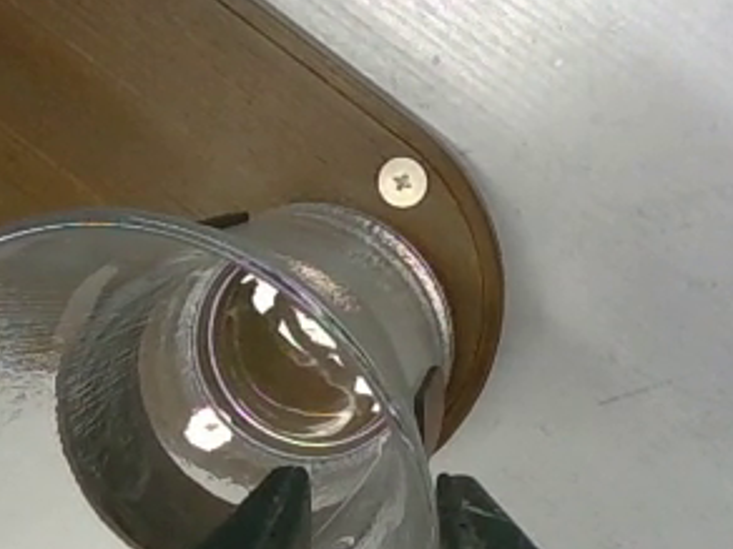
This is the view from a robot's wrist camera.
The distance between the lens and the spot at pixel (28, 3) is 234 mm.
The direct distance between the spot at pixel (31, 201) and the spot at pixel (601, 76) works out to 140 mm.
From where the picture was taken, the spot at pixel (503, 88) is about 243 mm away.
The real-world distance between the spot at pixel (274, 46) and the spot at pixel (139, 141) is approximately 39 mm.
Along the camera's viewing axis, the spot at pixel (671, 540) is 254 mm out.
